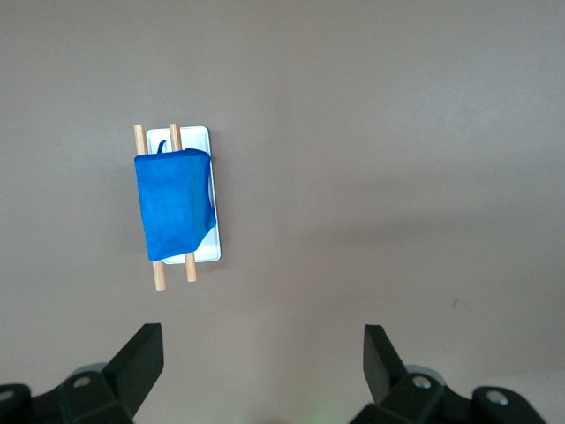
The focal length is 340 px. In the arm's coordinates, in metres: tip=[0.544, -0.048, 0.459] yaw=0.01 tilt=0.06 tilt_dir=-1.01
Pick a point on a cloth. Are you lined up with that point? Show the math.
Cloth: pixel (177, 211)
Where the gripper would land: (272, 215)
Offset right in the image ≈ -0.138 m
Offset up in the image ≈ 0.025 m
Image right, in the arm's axes = (cos(yaw), sin(yaw)) = (cos(0.01), sin(0.01)) = (1.000, 0.010)
Image up, in the arm's axes = (-sin(yaw), cos(yaw)) = (-0.010, 1.000)
Move = offset right × image right + offset up × image up = -0.138 × (1.000, 0.010) + 0.025 × (-0.010, 1.000) = (-0.138, 0.024) m
Target = tip + move = (0.544, -0.048) + (-0.138, 0.024) = (0.406, -0.024) m
Distance to move = √((-0.138)² + 0.024²) = 0.140 m
Lined up (within 0.02 m)? 0.140 ≥ 0.02, so no
